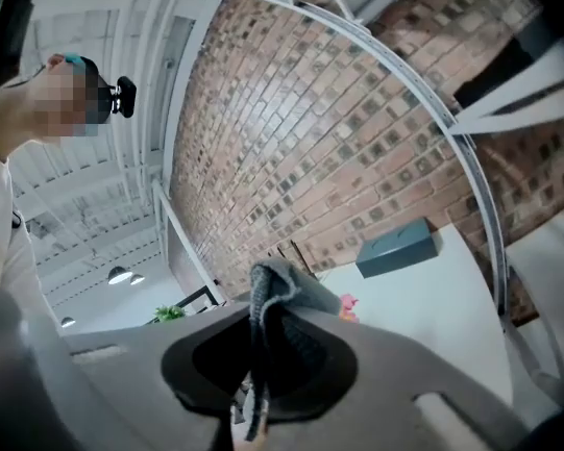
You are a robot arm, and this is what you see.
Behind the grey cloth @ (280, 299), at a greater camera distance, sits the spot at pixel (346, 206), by 0.499m.
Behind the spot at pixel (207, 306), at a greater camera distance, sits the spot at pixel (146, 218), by 1.366m.
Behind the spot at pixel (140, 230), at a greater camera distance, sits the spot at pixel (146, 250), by 0.821m.
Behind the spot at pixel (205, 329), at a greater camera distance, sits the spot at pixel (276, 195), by 0.715m.
